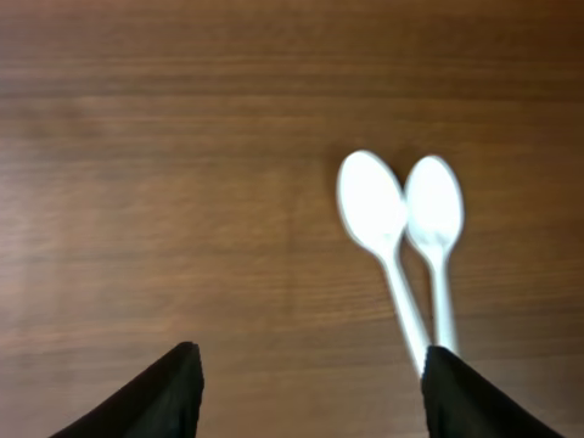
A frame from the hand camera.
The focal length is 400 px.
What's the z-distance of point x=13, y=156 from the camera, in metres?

0.241 m

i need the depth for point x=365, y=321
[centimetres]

24.7 cm

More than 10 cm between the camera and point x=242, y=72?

Yes

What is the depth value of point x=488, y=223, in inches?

10.0 in

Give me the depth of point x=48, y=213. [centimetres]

24.1 cm

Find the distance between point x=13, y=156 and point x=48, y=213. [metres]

0.040 m

